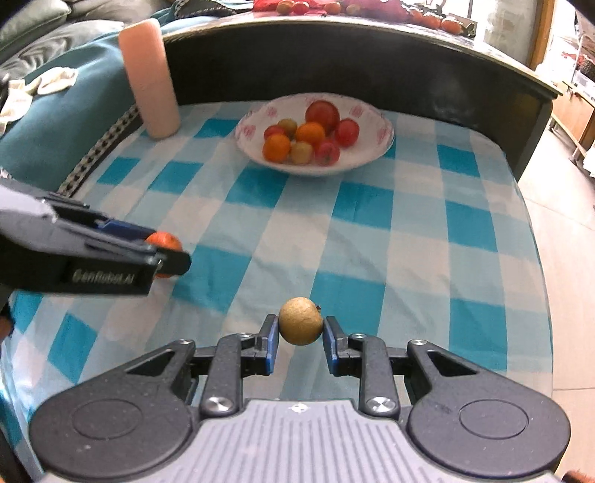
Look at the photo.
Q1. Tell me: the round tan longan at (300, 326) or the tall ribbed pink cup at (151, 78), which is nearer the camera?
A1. the round tan longan

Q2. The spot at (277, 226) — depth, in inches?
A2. 9.7 inches

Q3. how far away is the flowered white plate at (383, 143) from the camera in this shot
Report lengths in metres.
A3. 0.274 metres

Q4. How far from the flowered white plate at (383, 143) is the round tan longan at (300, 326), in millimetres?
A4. 232 millimetres

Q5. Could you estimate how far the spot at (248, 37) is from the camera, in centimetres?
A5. 29.0 centimetres

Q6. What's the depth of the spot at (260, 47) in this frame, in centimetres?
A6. 30.3 centimetres

